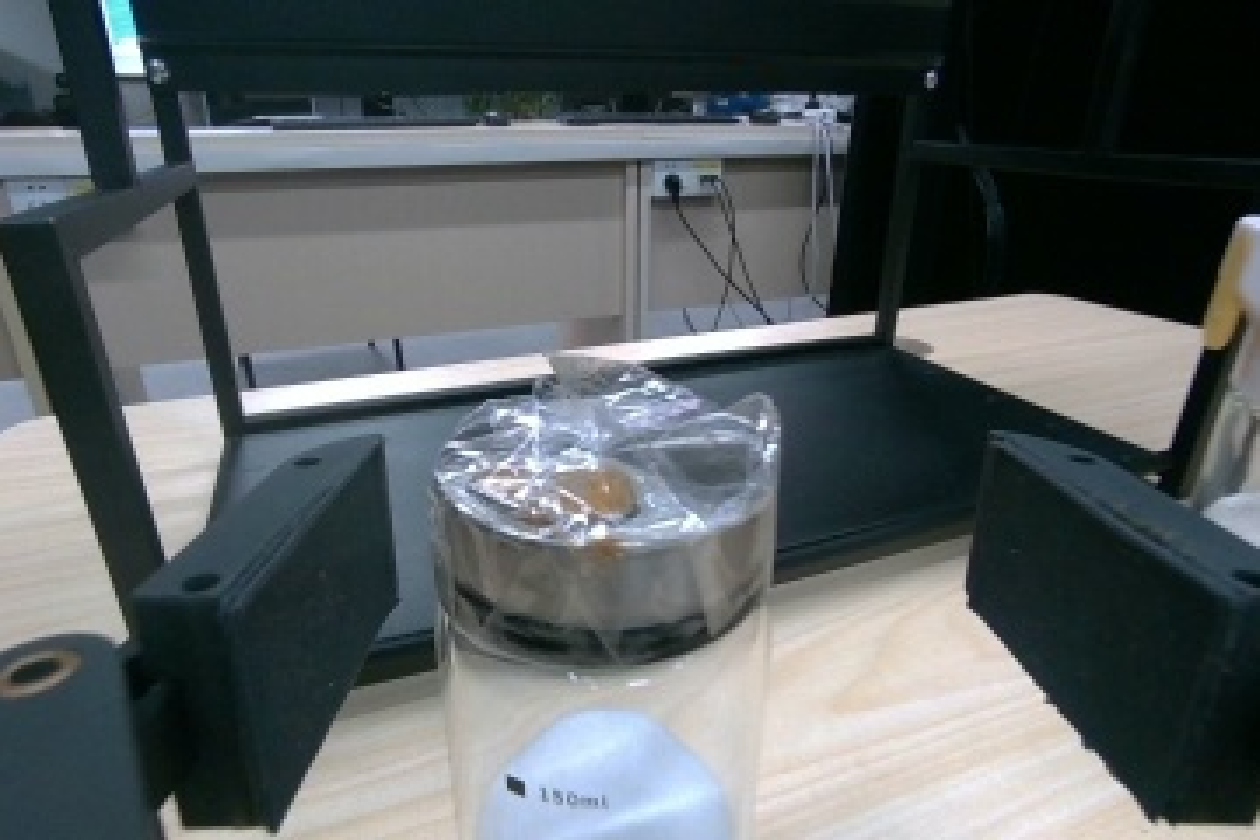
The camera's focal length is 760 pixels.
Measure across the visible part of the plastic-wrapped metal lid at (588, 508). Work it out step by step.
Actual size ≈ 5.0 cm
Edge pixels: (434, 501), (776, 518)
Size in pixels = √((776 - 434)² + (518 - 501)²) = 342 px
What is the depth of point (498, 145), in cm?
151.0
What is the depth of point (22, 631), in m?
0.24
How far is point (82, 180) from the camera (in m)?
1.31
